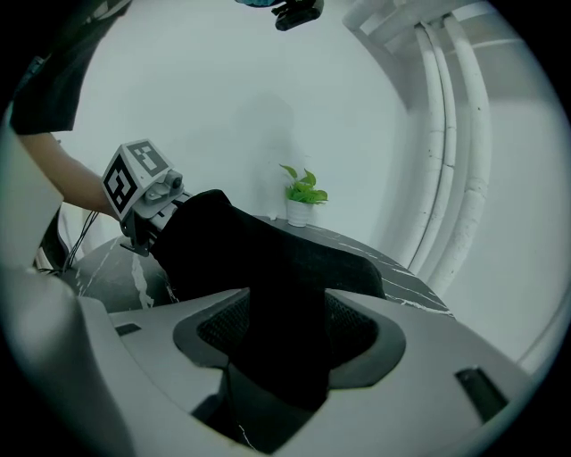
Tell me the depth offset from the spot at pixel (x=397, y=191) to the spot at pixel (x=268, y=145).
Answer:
-5.0in
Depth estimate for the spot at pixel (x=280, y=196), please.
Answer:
22.5in
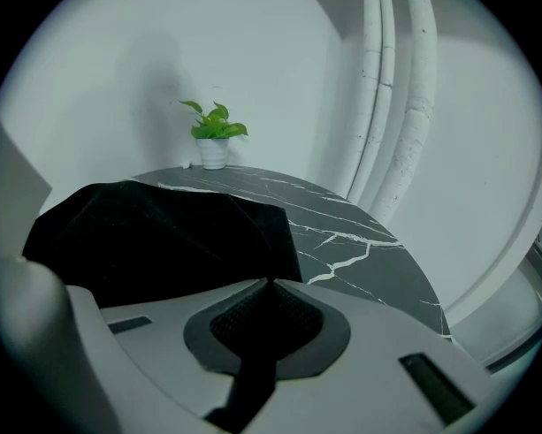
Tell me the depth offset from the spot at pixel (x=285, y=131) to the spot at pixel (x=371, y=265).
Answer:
-16.5in
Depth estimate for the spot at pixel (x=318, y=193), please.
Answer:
12.6in
